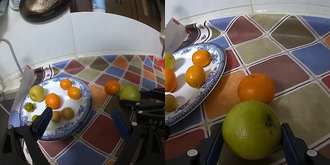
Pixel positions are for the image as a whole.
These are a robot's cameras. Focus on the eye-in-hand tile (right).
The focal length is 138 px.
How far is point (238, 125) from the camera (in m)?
0.10
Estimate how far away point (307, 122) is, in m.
0.14
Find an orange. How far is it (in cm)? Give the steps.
Pixel: (256, 88)
Endpoints: (238, 86), (275, 89)
Span in the image = sqrt((275 - 238)^2 + (89 - 86)^2) = 37 px
Actual span ≈ 4.1 cm
Depth = focal length * actual span / span in the image = 138 * 4.1 / 37 = 15.3 cm
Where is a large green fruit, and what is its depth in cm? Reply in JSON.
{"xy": [249, 129], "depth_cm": 9.3}
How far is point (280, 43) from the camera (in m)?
0.24
